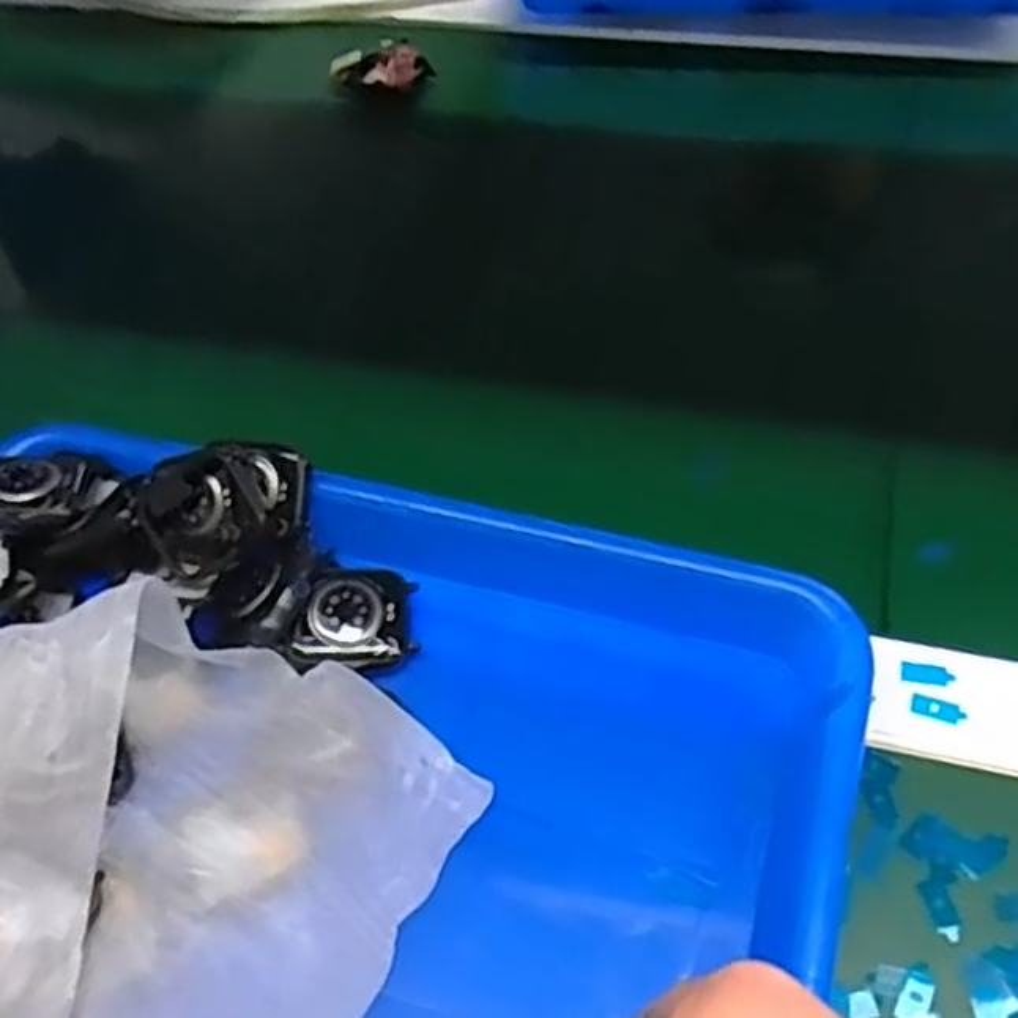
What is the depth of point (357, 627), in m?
0.35
